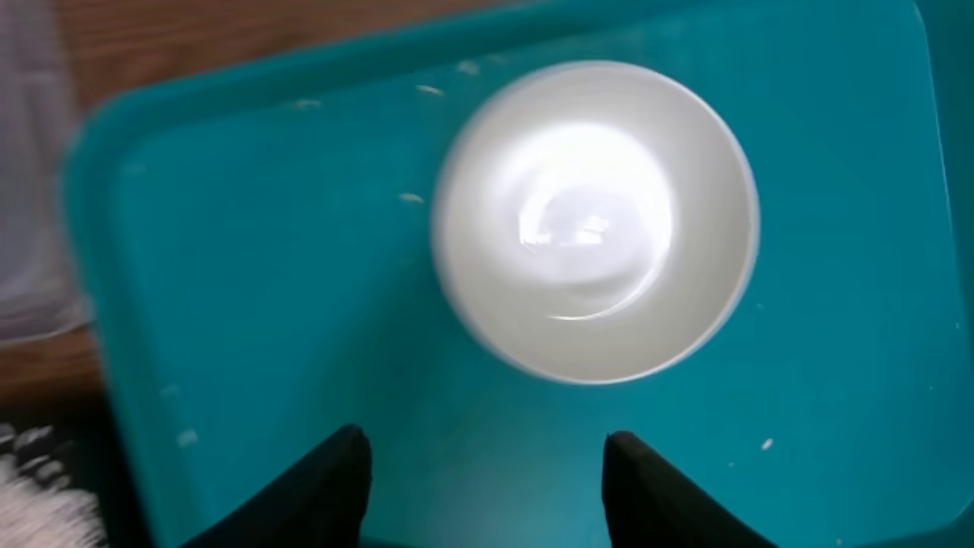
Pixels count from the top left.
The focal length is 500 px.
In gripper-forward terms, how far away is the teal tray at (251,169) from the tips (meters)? 0.146 meters
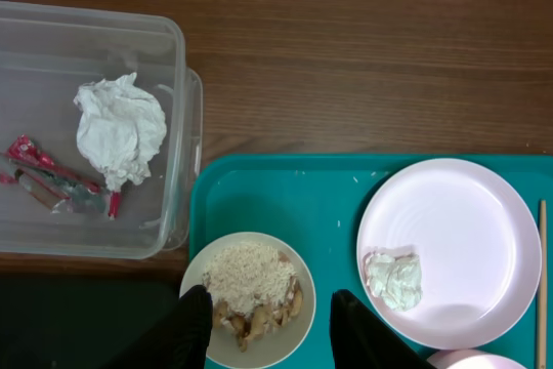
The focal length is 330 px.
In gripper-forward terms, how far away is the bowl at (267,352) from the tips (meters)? 0.132 meters
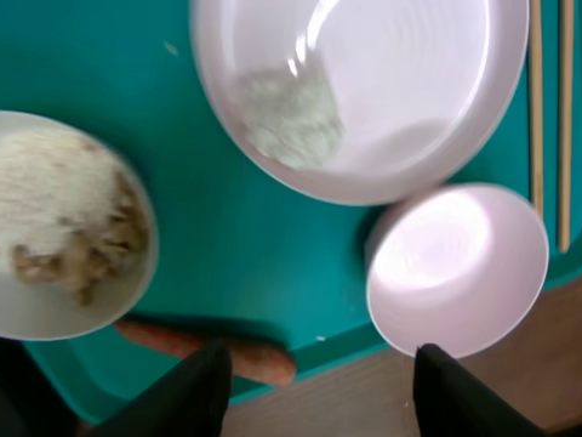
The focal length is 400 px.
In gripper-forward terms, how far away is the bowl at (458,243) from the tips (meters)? 0.180 meters
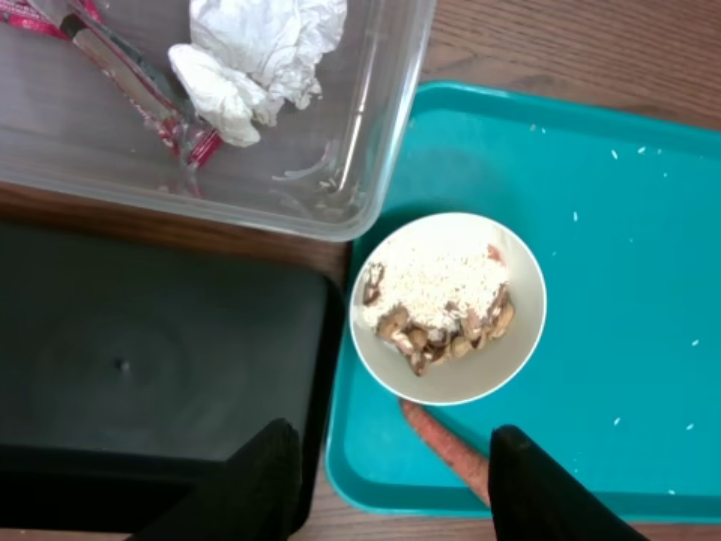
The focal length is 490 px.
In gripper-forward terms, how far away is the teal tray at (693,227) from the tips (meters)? 0.261 meters
